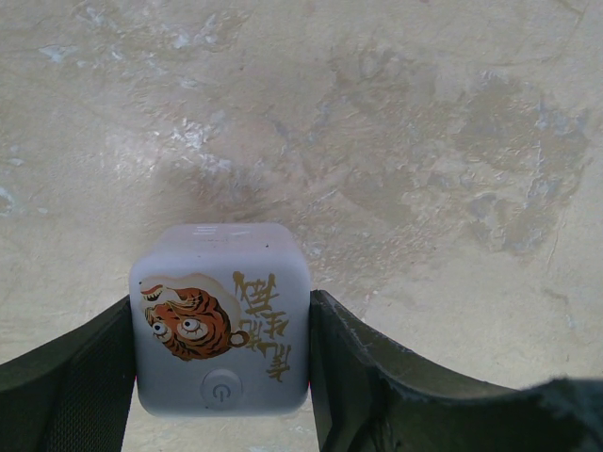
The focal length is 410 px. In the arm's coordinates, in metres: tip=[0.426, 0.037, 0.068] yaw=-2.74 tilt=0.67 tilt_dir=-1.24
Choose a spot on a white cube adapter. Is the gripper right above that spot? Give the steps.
White cube adapter: pixel (220, 311)
Going straight down, the gripper lands at: (230, 295)
Gap right in the picture ≈ -0.003 m
Gap up in the picture ≈ 0.005 m (measured in the arm's xy plane; from this camera angle, the point appears below the landing spot)
Picture right, in the arm's axes = (cos(yaw), sin(yaw)) = (cos(-2.74), sin(-2.74)) = (-0.920, -0.391)
Picture up, in the arm's axes = (-sin(yaw), cos(yaw)) = (0.391, -0.920)
Move = gap right × picture right + gap up × picture up = -0.003 × (-0.920, -0.391) + 0.005 × (0.391, -0.920) = (0.005, -0.003) m
Goal = tip + move = (0.426, 0.037) + (0.005, -0.003) = (0.431, 0.034) m
Distance to move = √(0.005² + (-0.003)²) = 0.006 m
Lined up (within 0.02 m)? 0.006 < 0.02, so yes
